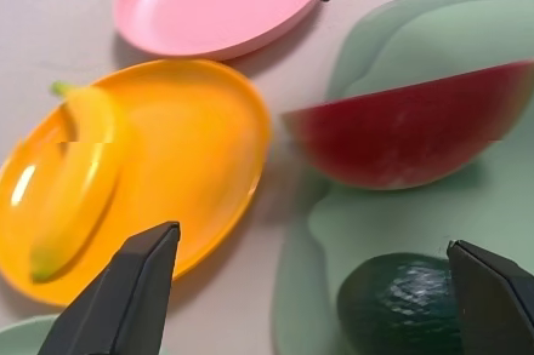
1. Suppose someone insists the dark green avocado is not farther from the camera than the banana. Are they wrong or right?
right
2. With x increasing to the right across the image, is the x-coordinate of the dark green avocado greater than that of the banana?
yes
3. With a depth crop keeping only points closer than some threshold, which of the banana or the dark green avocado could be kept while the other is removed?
the dark green avocado
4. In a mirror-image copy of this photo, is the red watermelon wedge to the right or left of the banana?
left
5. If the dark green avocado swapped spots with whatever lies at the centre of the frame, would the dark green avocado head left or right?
left
